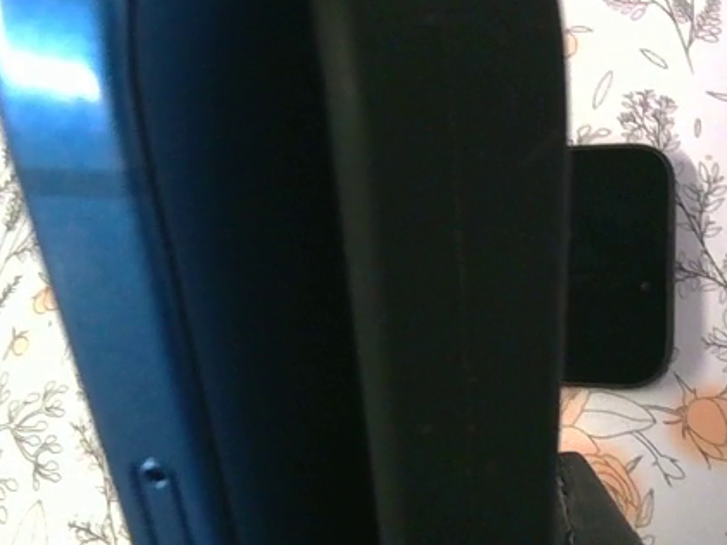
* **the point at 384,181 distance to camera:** 35mm.
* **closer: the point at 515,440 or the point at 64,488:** The point at 515,440.
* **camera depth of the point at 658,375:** 186mm.
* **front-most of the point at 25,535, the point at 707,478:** The point at 707,478.
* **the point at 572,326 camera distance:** 199mm.
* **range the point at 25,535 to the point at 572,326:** 194mm.
